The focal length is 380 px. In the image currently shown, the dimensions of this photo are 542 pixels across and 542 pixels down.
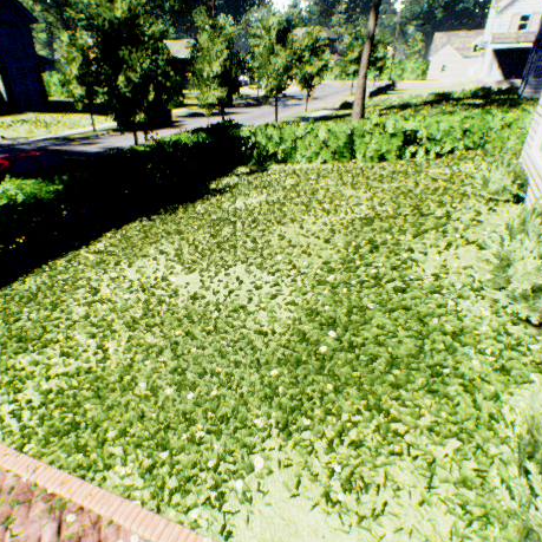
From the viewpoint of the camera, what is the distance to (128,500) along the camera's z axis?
3.24 metres

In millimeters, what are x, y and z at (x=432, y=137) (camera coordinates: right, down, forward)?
(5453, -4556, 13652)

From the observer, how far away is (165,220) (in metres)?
10.8

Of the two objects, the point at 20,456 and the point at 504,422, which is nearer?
the point at 504,422

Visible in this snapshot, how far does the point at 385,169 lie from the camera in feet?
43.5

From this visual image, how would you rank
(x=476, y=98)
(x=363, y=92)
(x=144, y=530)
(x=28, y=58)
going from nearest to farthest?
(x=144, y=530) < (x=363, y=92) < (x=476, y=98) < (x=28, y=58)

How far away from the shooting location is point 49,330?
594 cm

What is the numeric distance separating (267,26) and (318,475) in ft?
94.0

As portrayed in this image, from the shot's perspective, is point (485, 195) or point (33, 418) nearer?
point (33, 418)

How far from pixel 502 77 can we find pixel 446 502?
2095 inches

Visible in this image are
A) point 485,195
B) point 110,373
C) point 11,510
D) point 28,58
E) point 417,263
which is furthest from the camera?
point 28,58

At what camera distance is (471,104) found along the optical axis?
26917mm

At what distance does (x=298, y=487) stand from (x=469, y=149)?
1379 centimetres

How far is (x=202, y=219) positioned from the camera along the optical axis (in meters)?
10.2

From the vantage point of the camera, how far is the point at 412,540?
2.92m

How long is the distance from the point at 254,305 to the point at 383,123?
11.1 m

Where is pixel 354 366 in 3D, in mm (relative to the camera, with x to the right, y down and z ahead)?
(865, 1014, 4078)

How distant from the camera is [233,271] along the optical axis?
733 centimetres

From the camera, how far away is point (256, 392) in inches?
170

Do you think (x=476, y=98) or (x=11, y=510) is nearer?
(x=11, y=510)

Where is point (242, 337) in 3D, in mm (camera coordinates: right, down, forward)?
(-423, 940, 5321)

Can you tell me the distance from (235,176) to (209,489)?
43.2ft

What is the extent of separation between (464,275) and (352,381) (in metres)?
2.86
